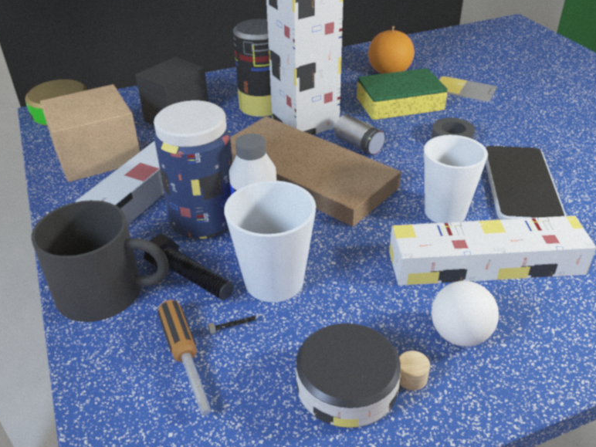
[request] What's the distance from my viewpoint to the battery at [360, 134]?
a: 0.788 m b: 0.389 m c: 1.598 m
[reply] a
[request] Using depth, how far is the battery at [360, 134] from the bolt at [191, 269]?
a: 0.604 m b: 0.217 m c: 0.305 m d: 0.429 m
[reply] c
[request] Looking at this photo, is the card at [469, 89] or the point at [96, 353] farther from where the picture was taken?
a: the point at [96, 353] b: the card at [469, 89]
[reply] b
